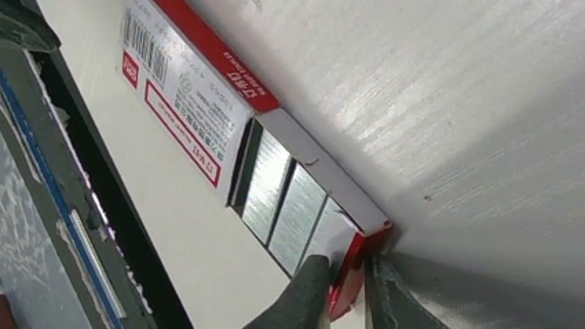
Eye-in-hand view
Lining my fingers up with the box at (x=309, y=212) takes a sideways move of 1 centimetre left.
